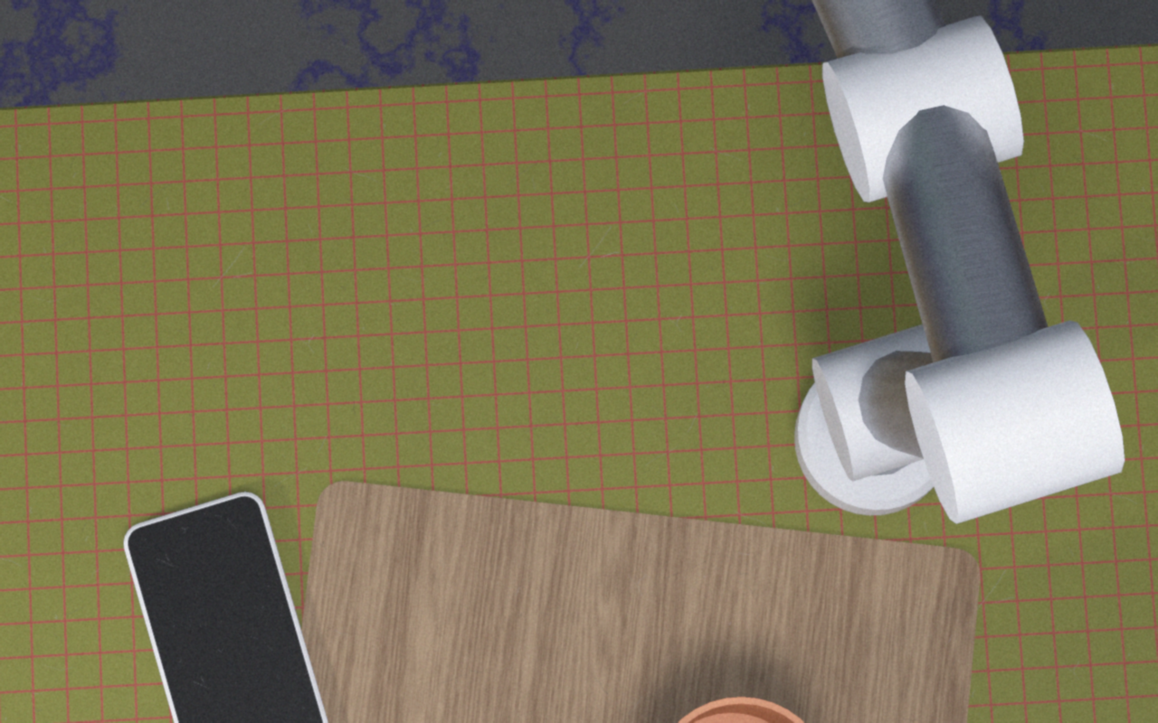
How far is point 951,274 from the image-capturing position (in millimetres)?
1228

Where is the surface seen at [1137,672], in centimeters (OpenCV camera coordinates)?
(28.2, 15.7, 161.8)

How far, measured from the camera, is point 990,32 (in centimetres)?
128.6

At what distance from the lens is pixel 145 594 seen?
1.615 metres

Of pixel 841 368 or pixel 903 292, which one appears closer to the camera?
pixel 841 368

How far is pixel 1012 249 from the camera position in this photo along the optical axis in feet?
4.056

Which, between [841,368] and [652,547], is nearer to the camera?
[841,368]

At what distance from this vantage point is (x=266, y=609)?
1.614m

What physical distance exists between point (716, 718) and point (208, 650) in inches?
10.14

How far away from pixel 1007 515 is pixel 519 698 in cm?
26.5

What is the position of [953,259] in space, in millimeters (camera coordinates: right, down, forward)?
(144, -39, 1231)

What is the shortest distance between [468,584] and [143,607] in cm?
16.4

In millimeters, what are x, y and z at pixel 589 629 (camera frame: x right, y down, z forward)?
(5, 136, 1620)

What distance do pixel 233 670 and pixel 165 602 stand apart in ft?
0.161

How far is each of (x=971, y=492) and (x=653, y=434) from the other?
466 millimetres

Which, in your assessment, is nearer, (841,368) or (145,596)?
(841,368)

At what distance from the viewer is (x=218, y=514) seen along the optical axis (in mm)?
1621

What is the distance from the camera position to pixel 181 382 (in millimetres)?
1642

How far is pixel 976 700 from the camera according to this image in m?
1.616

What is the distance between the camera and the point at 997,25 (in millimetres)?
2403

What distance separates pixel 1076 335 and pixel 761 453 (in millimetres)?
456
